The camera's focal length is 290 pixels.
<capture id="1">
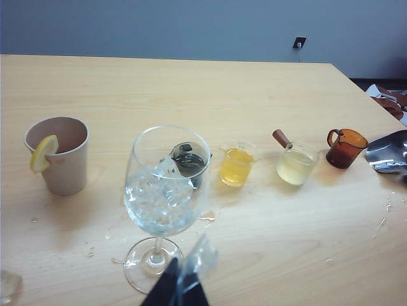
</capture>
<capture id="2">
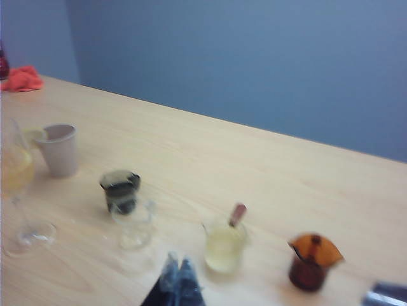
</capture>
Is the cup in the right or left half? left
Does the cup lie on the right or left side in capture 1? right
